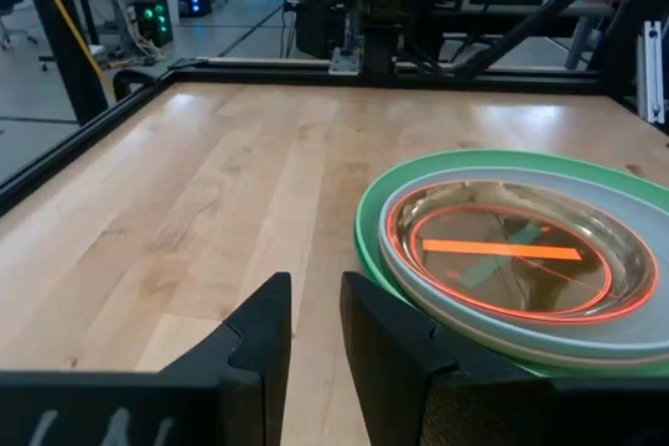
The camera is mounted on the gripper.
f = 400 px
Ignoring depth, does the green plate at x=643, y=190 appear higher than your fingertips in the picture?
Yes.

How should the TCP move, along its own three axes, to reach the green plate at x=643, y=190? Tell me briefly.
It's 28.1 cm right, 2.5 cm down and 21.4 cm forward.

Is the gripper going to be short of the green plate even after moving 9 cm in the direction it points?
Yes.

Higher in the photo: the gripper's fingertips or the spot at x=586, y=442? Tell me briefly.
The gripper's fingertips are higher in the photo.

